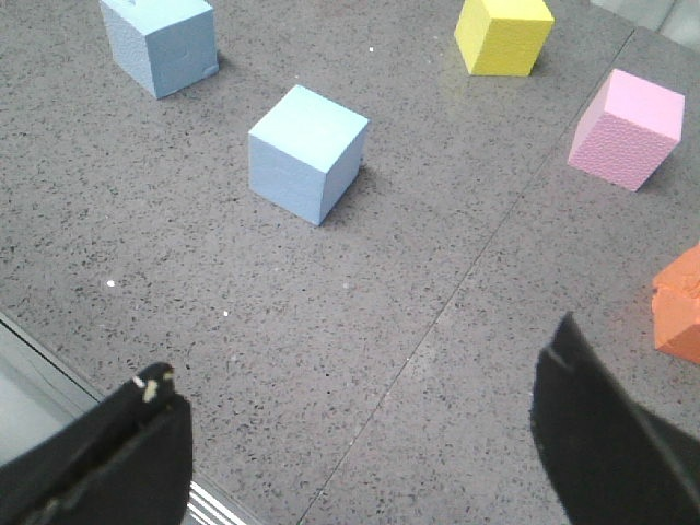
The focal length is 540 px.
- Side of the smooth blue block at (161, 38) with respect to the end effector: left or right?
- For alignment with the smooth blue block at (161, 38), the direction of travel is left.
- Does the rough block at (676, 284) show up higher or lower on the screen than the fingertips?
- The rough block at (676, 284) is higher in the picture.
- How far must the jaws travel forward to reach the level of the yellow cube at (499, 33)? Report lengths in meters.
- The fingertips would draw even with the yellow cube at (499, 33) after a forward move of 0.417 m.
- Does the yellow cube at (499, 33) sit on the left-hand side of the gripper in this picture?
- No
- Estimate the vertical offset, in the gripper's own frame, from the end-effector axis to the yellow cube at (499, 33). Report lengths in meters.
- The up/down move of the end effector in its own frame that lines it up with the yellow cube at (499, 33) is 0.082 m up.
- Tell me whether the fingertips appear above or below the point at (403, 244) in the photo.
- The fingertips appear below the point at (403, 244) in the photo.
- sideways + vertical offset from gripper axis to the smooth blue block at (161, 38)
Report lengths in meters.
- To center the smooth blue block at (161, 38) on the tool axis, the gripper moves 0.142 m left and 0.076 m up.
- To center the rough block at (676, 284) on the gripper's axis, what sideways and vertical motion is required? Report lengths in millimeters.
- Aligning the claw with the rough block at (676, 284) in gripper coordinates takes 219 mm right and 81 mm down.
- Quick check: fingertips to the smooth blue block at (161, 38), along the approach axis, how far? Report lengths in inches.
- Moving straight along its axis, the tool tip reaches the level of the smooth blue block at (161, 38) after 13.0 in.
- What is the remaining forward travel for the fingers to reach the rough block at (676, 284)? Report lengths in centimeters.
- Measured along the approach axis, the fingertips are short of the rough block at (676, 284) by 24.1 cm.
